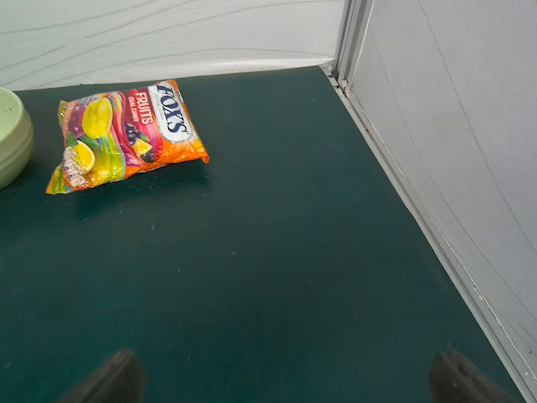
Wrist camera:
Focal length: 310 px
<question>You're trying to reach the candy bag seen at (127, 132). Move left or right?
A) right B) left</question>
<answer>B</answer>
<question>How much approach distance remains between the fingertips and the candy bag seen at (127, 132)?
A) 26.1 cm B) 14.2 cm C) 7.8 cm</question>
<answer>A</answer>
